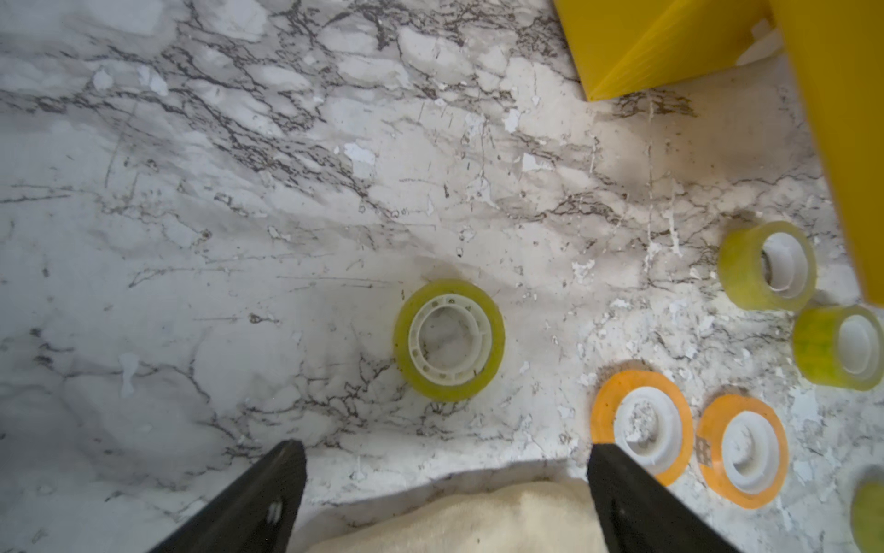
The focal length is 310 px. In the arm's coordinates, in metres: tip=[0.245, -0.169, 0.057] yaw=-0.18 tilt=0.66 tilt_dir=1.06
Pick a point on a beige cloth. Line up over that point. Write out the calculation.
Beige cloth: pixel (535, 517)
Going straight down, the gripper lands at: (420, 415)
Gap right in the picture ≈ 0.049 m
Gap up in the picture ≈ -0.040 m
Picture right, in the arm's axes = (cos(yaw), sin(yaw)) = (cos(-0.18), sin(-0.18)) = (0.984, -0.179)
Picture up, in the arm's axes = (-sin(yaw), cos(yaw)) = (0.179, 0.984)
Move = gap right × picture right + gap up × picture up = 0.049 × (0.984, -0.179) + (-0.040) × (0.179, 0.984) = (0.041, -0.048) m
Target = tip + move = (0.245, -0.169) + (0.041, -0.048) = (0.286, -0.217) m
Length of the move = √(0.041² + (-0.048)²) = 0.063 m
Lined up to begin with (within 0.02 m)? 0.063 ≥ 0.02, so no
